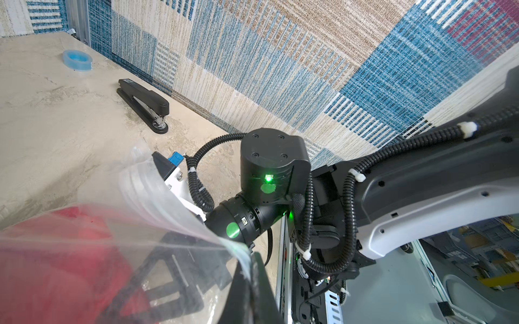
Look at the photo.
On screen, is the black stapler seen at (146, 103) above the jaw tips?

Yes.

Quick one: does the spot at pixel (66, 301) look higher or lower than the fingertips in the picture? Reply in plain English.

The spot at pixel (66, 301) is lower in the picture.

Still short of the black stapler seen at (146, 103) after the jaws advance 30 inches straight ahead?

no

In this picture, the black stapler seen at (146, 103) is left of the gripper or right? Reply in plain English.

With the gripper as reference, the black stapler seen at (146, 103) sits to the left.

